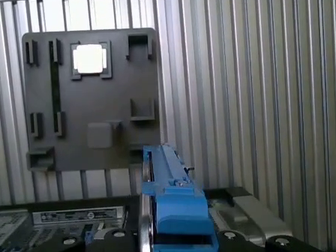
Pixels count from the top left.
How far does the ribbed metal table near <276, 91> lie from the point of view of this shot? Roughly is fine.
0.48 m
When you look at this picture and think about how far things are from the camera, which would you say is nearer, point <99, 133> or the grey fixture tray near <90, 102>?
point <99, 133>
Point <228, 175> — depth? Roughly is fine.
0.48 m
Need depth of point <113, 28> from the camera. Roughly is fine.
0.45 m
